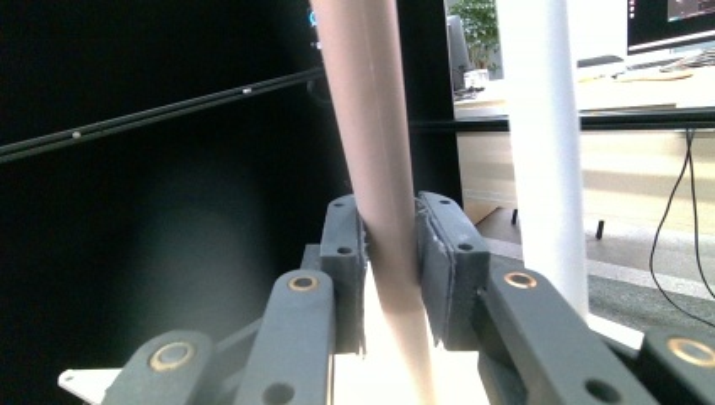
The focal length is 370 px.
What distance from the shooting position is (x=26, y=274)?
3.184ft

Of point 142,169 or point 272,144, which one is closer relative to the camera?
point 142,169

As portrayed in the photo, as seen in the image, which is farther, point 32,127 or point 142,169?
point 142,169

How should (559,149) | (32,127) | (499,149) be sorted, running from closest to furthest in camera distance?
(559,149)
(32,127)
(499,149)

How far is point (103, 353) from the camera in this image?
110.8 centimetres

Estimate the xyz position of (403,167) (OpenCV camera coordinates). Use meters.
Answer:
(0.011, -0.008, 0.084)

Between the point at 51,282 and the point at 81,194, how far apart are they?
0.255 metres

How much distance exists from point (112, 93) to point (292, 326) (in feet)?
4.029

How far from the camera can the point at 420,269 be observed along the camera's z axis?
0.098 metres

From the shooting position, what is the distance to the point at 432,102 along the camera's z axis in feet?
4.217

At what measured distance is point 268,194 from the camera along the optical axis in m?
1.376

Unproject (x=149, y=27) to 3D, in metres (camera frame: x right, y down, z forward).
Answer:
(-0.605, -0.514, 1.063)

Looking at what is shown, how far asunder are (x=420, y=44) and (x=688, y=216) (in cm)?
102.4

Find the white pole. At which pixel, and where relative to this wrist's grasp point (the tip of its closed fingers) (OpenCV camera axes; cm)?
[543,152], offset (4.5, -2.3, -0.7)

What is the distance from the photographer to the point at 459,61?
2.015 meters

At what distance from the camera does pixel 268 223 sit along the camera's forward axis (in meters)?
1.392

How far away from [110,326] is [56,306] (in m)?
0.154

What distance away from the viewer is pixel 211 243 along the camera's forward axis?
1266mm
